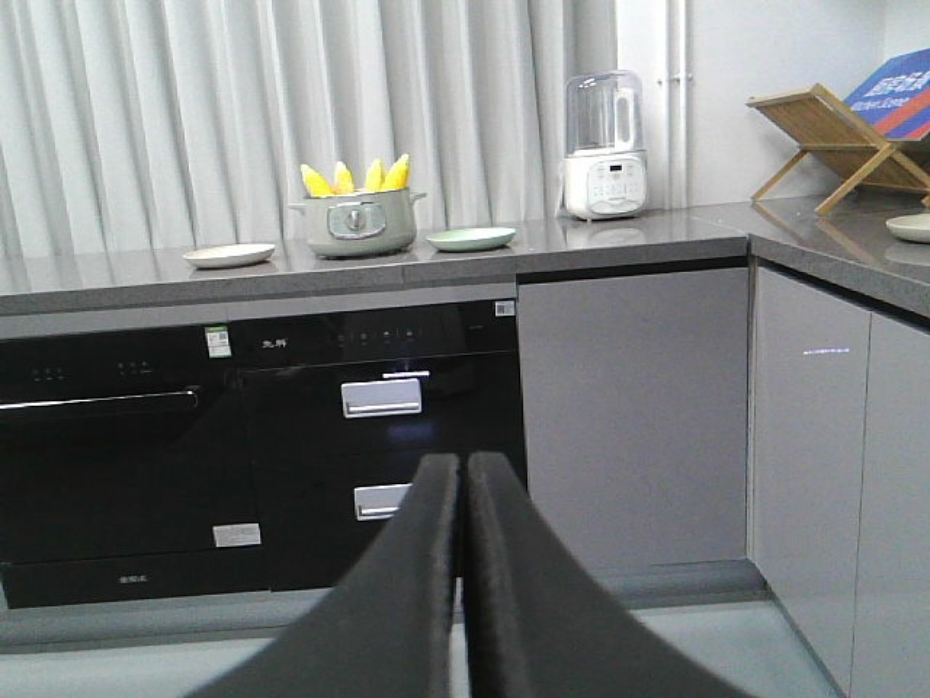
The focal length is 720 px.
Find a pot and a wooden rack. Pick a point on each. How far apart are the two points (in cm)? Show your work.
Pot: at (359, 224), depth ≈ 159.3 cm
Wooden rack: at (829, 131), depth ≈ 167.1 cm
Offset across the image ≈ 109.1 cm
Depth offset = 167.1 - 159.3 = 7.8 cm
Straight-line distance = √(offset across the image² + depth offset²) = √(109.1² + 7.8²) = 109.4 cm
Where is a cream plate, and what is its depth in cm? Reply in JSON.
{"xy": [227, 255], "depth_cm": 162.1}
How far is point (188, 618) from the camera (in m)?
1.641
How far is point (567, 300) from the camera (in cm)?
146.0
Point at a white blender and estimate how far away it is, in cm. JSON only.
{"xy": [605, 156], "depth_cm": 182.7}
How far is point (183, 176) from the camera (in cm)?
204.3
